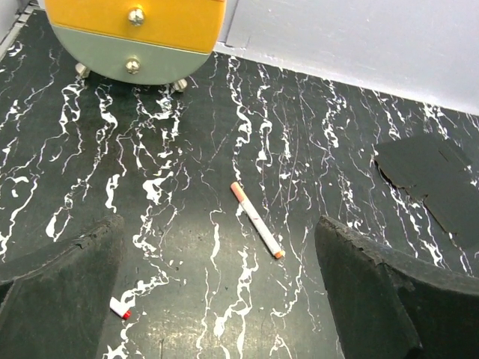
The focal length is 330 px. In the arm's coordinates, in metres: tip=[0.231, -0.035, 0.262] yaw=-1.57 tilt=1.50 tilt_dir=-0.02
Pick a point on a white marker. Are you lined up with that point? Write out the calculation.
White marker: at (266, 235)
Spot straight below the gripper: (159, 329)
Error right in the picture ≈ 0.129 m
Error up in the picture ≈ 0.124 m
Picture right, in the arm's axes = (cos(yaw), sin(yaw)) = (cos(-1.57), sin(-1.57)) = (0.001, -1.000)
Picture up, in the arm's axes = (-sin(yaw), cos(yaw)) = (1.000, 0.001)
Move = error right × picture right + error up × picture up = 0.129 × (0.001, -1.000) + 0.124 × (1.000, 0.001) = (0.124, -0.129) m
Goal = tip + move = (0.231, -0.035) + (0.124, -0.129) = (0.355, -0.164) m
Distance to move = √(0.124² + (-0.129)²) = 0.179 m
Lined up (within 0.02 m)? 0.179 ≥ 0.02, so no
